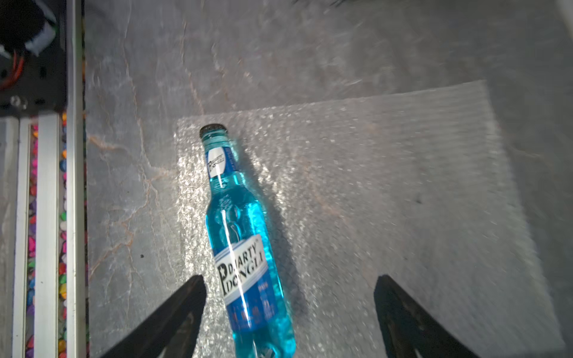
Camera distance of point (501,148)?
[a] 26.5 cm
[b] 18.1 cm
a

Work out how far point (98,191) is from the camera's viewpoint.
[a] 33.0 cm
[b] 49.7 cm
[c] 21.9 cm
c

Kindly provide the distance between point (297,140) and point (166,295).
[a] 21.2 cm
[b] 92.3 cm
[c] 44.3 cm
a

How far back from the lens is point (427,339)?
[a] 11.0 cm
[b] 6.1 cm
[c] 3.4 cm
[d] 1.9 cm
b

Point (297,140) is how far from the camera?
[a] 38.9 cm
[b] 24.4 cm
b

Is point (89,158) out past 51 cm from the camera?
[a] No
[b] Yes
a

